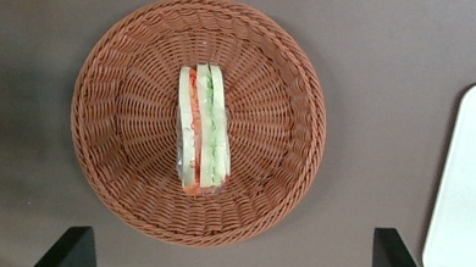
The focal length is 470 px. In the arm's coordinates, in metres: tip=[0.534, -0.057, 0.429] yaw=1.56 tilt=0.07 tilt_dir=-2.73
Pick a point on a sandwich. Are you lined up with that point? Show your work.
Sandwich: at (203, 128)
Where the gripper would land: (271, 92)
Offset right in the picture: about -0.072 m
Offset up in the picture: about -0.029 m
Picture right, in the arm's axes = (cos(yaw), sin(yaw)) = (cos(1.56), sin(1.56)) = (0.011, 1.000)
Picture up, in the arm's axes = (-sin(yaw), cos(yaw)) = (-1.000, 0.011)
Move = offset right * picture right + offset up * picture up = -0.072 * (0.011, 1.000) + (-0.029) * (-1.000, 0.011) = (0.028, -0.072) m
New position = tip + move = (0.534, -0.057) + (0.028, -0.072) = (0.562, -0.129) m
Length of the move = sqrt(0.028^2 + (-0.072)^2) = 0.077 m
Lined up (within 0.02 m)? 0.077 >= 0.02, so no
